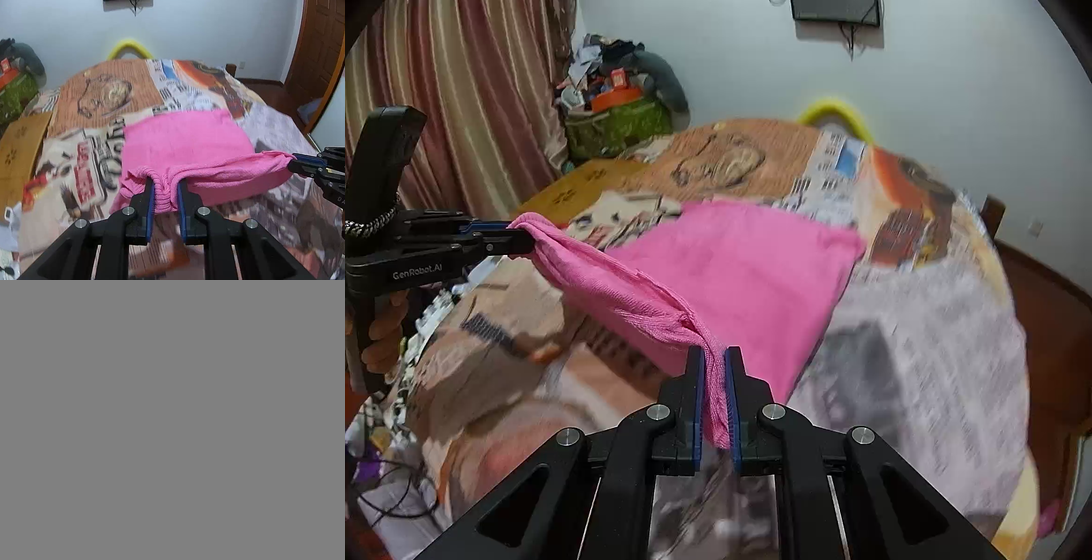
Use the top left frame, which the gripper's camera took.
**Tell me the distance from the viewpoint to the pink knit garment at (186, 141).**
305 mm

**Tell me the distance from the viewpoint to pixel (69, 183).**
258 mm

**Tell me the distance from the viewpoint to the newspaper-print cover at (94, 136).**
435 mm

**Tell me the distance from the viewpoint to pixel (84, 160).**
335 mm

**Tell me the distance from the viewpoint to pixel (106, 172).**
283 mm

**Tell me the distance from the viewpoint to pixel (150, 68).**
628 mm

